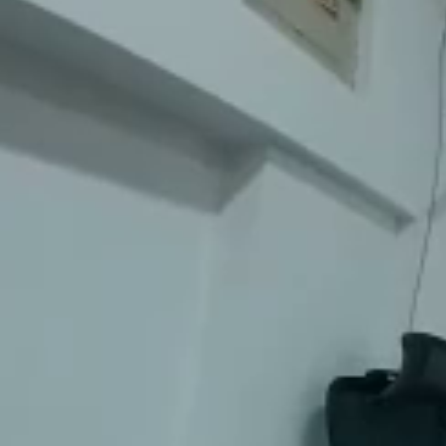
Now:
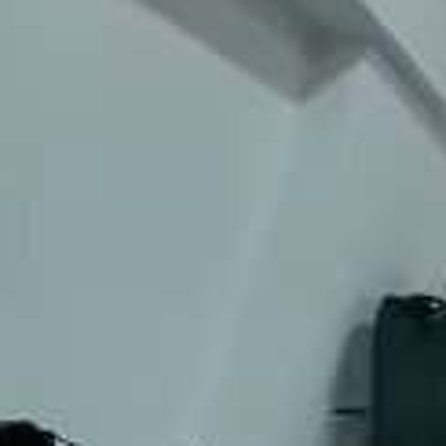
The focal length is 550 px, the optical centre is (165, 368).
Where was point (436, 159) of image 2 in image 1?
[374, 236]
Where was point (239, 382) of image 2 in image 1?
out of view
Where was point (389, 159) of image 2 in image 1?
[315, 249]
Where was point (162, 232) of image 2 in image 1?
[91, 357]
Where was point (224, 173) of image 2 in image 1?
[146, 293]
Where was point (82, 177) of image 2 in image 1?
[2, 322]
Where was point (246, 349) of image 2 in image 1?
out of view
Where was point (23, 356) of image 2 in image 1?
out of view
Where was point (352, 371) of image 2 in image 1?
out of view
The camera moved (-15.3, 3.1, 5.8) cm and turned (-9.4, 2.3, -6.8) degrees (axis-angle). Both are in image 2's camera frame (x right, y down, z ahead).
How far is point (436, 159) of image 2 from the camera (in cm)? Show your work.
In image 1: (374, 236)
Lens distortion: too large to triangulate
Depth by eye: about 127.7 cm
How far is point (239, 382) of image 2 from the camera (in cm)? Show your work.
In image 1: out of view, so can't triangulate
Depth by eye: about 112.2 cm
